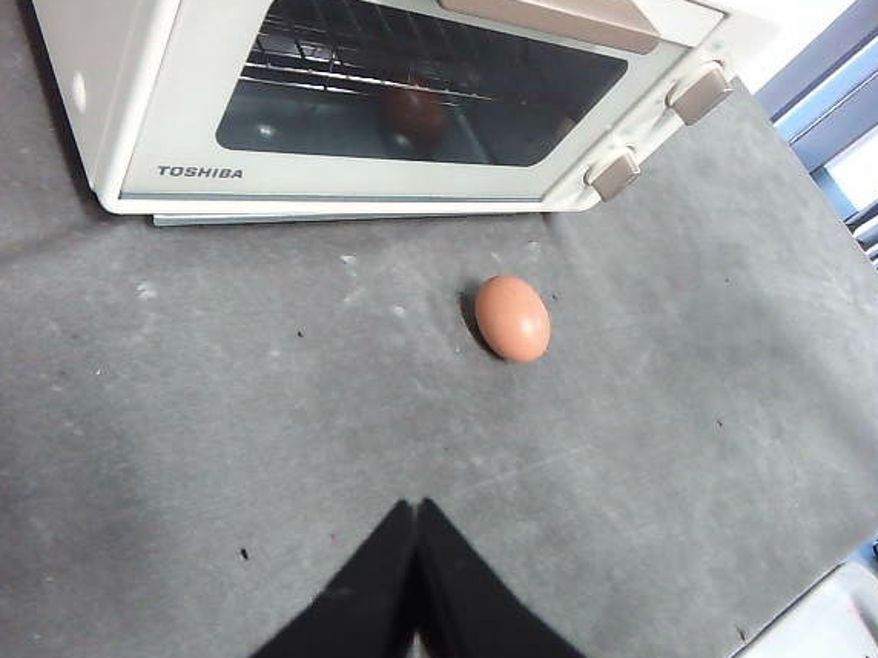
If the end effector should aim straight at the oven @ x=129, y=89, what in-plane move is needed? A rough figure will do. Tell me briefly.

Correction is 11 centimetres to the left and 7 centimetres up.

After going 30 centimetres forward, am I still short of the oven @ x=129, y=89?

No.

